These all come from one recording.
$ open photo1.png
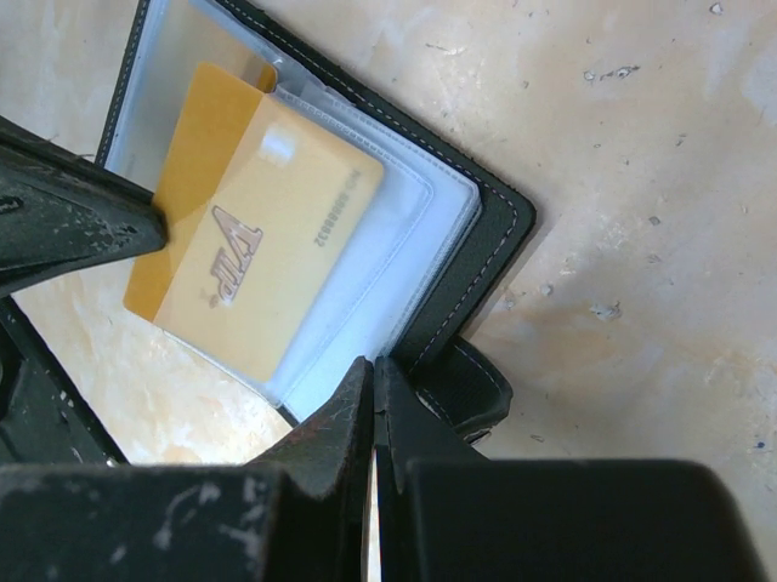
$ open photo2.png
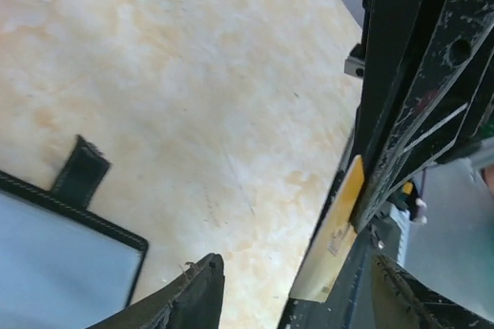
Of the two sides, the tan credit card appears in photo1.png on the left.
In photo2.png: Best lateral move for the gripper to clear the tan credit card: left.
